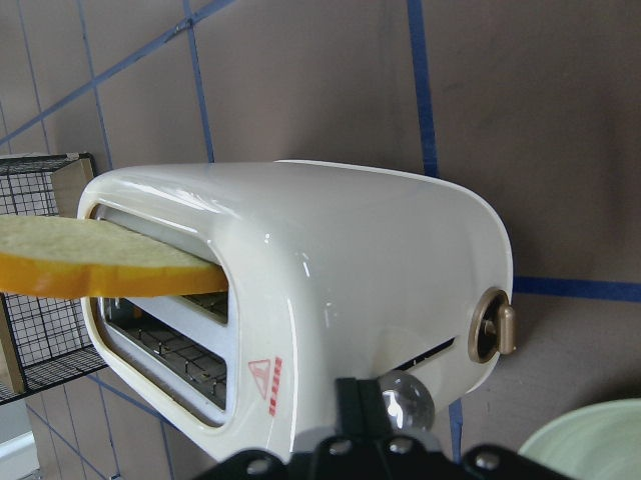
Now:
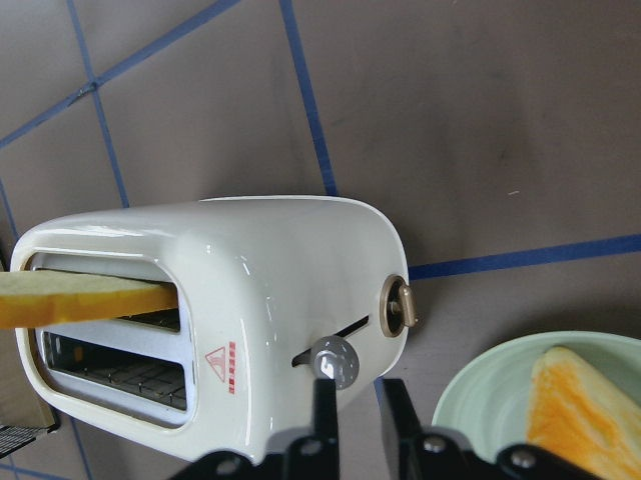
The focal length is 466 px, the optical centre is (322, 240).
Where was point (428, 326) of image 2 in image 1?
[526, 350]
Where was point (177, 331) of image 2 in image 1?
[225, 323]
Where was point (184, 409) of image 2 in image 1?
[223, 408]
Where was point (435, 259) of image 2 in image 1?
[550, 273]
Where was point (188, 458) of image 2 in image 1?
[220, 458]
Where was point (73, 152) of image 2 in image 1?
[166, 92]
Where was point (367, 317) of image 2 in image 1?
[452, 340]
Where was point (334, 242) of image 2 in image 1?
[425, 244]
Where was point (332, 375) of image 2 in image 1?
[396, 421]
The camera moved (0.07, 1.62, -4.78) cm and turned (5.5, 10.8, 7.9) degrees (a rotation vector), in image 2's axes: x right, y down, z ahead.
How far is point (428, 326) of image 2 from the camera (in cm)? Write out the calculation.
Same point in image 1: (526, 350)
Lens distortion: small
Corrected for the turn = (526, 350) rotated by (-5.5, -10.8, -7.9) degrees = (447, 367)
Disparity in y = 367 - 326 = 41 px
Pixels from centre = 367 - 240 = 127 px
Depth = (focal length * move down - pixels from centre * move ahead) / disparity = (466 * 1.62 - 127 * (-4.78)) / 41 = (754.92 - (-607.06)) / 41 = 1361.98 / 41 = 33.2 cm
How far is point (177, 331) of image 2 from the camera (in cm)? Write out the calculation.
Same point in image 1: (225, 323)
Lens distortion: small
Corrected for the turn = (225, 323) rotated by (-5.5, -10.8, -7.9) degrees = (142, 397)
Disparity in y = 397 - 331 = 66 px
Pixels from centre = 397 - 240 = 157 px
Depth = (focal length * move down - pixels from centre * move ahead) / disparity = (466 * 1.62 - 157 * (-4.78)) / 66 = (754.92 - (-750.46)) / 66 = 1505.38 / 66 = 22.8 cm
